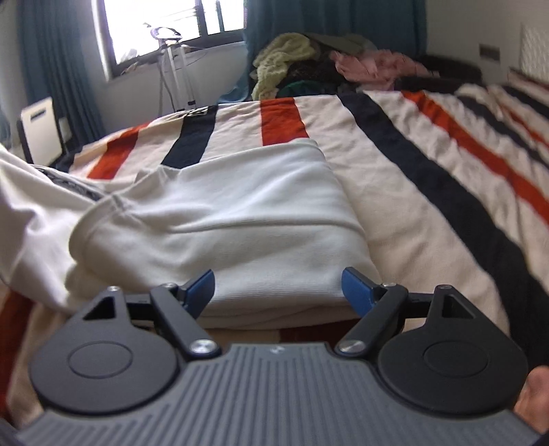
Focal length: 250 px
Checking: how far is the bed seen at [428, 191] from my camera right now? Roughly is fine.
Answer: 12in
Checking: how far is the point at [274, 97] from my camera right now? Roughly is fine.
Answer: 49in
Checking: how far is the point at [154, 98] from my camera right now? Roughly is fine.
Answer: 60in
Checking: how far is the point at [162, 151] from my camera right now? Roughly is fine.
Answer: 21in
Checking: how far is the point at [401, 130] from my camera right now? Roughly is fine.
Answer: 19in
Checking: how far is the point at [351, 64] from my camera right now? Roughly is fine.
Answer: 46in
